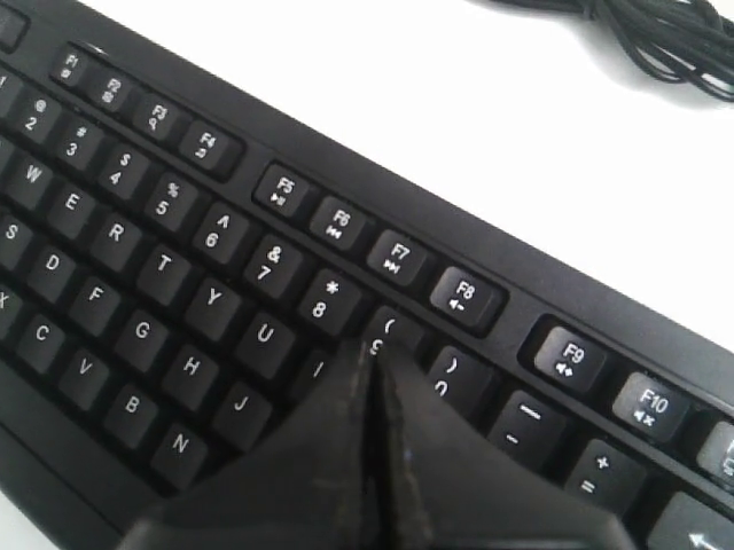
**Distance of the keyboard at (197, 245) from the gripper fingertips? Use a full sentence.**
The keyboard lies roughly 74 millimetres from the fingertips.

